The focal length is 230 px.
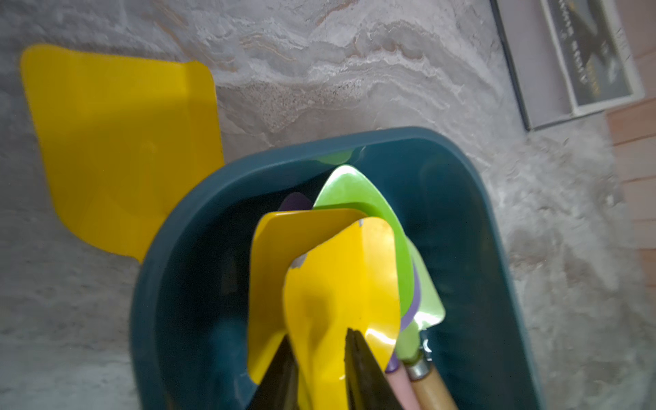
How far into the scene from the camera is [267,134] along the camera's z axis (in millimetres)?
144

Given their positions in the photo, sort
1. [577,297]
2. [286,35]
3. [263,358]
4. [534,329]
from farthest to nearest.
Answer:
[577,297]
[534,329]
[286,35]
[263,358]

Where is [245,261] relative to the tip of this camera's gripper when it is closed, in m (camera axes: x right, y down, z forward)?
(-0.043, -0.023, 0.034)

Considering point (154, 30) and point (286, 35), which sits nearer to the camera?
point (154, 30)

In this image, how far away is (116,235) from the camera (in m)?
0.103

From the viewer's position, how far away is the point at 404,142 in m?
0.110

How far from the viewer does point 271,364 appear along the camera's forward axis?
7.2cm

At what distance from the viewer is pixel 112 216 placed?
0.103 metres

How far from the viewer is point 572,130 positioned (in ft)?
1.099

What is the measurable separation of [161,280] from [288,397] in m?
0.048

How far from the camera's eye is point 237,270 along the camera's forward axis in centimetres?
12.8

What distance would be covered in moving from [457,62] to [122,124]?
0.933 feet

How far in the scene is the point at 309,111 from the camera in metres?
0.158

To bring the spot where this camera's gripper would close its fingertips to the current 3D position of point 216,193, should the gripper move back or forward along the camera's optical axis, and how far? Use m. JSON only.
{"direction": "back", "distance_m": 0.025}

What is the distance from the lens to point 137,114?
0.353 feet

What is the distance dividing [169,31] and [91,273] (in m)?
0.123

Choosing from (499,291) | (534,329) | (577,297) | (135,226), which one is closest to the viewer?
(135,226)

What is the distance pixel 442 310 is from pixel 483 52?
0.270m

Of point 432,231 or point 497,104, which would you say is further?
point 497,104

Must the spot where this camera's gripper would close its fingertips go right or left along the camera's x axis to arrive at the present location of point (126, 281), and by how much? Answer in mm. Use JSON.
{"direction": "left", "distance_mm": 92}

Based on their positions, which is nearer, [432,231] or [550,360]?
[432,231]

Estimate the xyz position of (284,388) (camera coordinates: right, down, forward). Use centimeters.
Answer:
(-1.1, 4.9, 6.8)

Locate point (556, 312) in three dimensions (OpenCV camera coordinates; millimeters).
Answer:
(268, 110, 262)

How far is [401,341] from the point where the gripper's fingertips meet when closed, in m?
0.085

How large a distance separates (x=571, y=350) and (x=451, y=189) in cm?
30.1

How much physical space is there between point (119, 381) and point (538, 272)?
1.208ft

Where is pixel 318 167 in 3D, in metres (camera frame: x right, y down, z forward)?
(-0.001, -0.017, 0.103)
